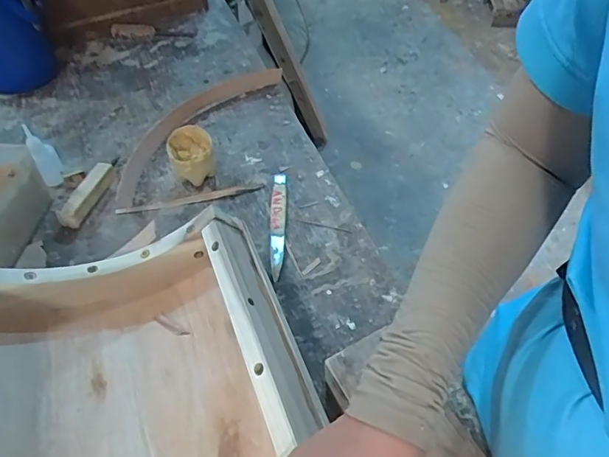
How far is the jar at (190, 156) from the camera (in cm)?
60.6
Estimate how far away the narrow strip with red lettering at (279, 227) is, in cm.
56.7
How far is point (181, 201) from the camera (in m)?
0.592
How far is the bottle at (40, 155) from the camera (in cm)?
59.5
